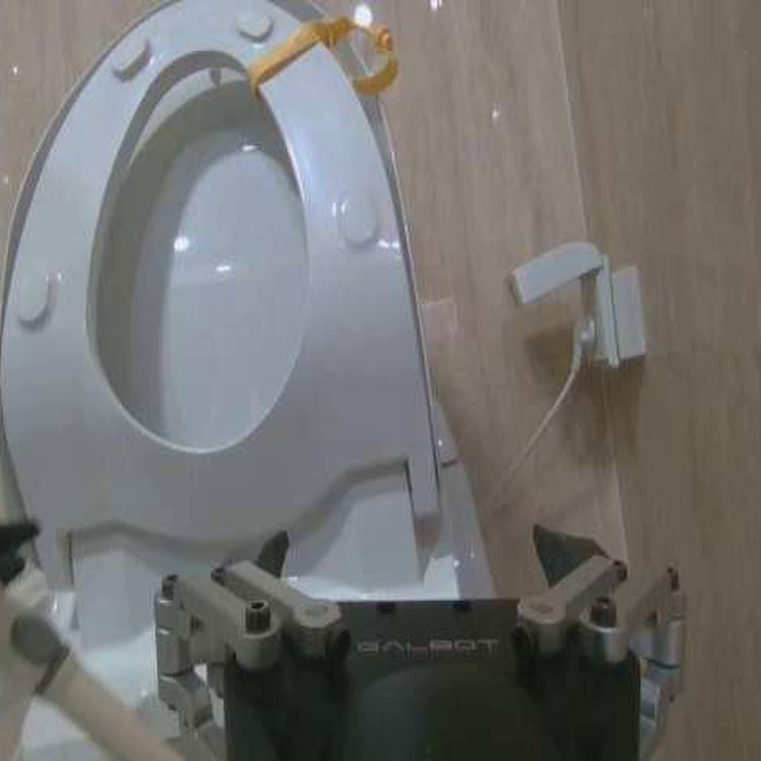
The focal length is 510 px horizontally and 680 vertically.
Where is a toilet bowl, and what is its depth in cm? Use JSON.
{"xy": [217, 387], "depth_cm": 51.4}
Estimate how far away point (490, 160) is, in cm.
79.9
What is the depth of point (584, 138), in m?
0.775
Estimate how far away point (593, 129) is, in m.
0.745
